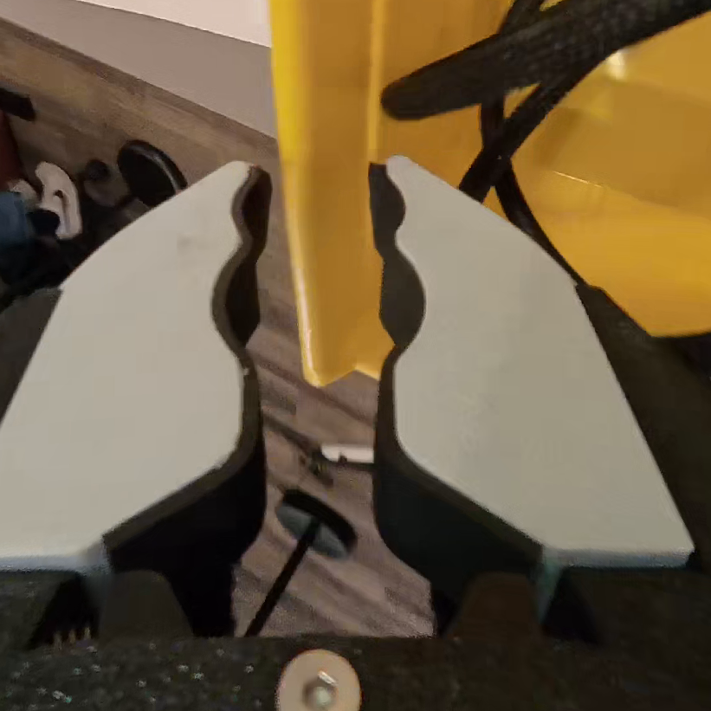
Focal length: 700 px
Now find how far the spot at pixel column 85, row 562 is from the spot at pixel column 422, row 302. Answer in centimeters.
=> around 4.9 centimeters
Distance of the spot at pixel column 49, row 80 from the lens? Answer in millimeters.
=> around 1836 millimeters
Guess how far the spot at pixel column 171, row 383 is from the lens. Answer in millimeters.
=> around 81 millimeters
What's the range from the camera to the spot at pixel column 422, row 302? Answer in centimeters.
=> around 9.3 centimeters
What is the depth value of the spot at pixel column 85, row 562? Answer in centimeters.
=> around 6.6 centimeters
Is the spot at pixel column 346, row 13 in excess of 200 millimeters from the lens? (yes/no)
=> no
